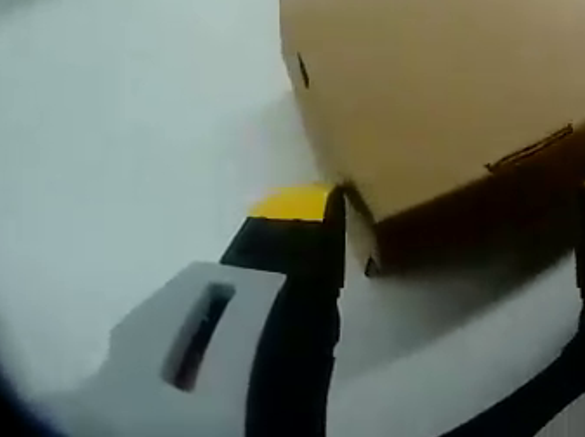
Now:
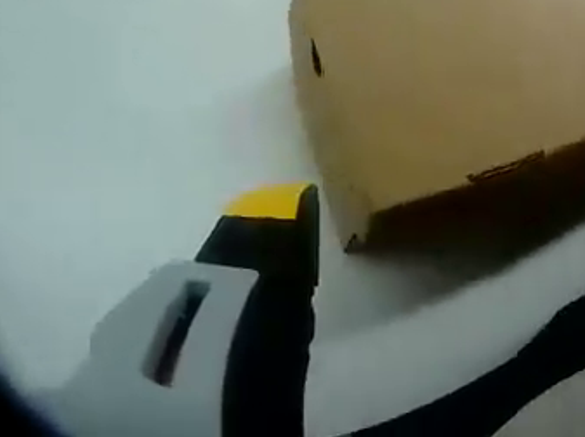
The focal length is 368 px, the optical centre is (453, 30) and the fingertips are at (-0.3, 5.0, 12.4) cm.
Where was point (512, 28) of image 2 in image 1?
[511, 24]
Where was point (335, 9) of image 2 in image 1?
[323, 25]
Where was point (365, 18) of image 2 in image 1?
[351, 34]
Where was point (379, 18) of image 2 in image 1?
[365, 32]
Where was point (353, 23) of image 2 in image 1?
[341, 36]
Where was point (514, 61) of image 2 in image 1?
[516, 60]
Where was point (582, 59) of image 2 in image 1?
out of view
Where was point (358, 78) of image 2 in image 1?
[348, 91]
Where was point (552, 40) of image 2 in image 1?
[556, 31]
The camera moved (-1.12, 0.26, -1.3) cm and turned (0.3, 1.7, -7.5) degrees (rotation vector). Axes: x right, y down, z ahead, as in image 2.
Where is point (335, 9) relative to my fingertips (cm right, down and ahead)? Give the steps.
Match in image 1: (323, 25)
Lens distortion: too large to triangulate
Estimated depth ≈ 19.8 cm
Right of the camera ≈ -6.5 cm
Down from the camera ≈ -1.1 cm
From the fingertips = (right, down, depth) - fingertips = (-6.5, -1.1, 19.8) - (-0.3, 5.0, 12.4) = (-6.2, -6.1, 7.4) cm
Is that point where the fingertips would close? no
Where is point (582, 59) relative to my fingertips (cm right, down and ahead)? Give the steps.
Match in image 1: out of view, so can't triangulate
Estimated depth ≈ 23.9 cm
Right of the camera ≈ 8.8 cm
Down from the camera ≈ 2.0 cm
From the fingertips = (right, down, depth) - fingertips = (8.8, 2.0, 23.9) - (-0.3, 5.0, 12.4) = (9.1, -3.0, 11.5) cm
Is that point where the fingertips would close? no
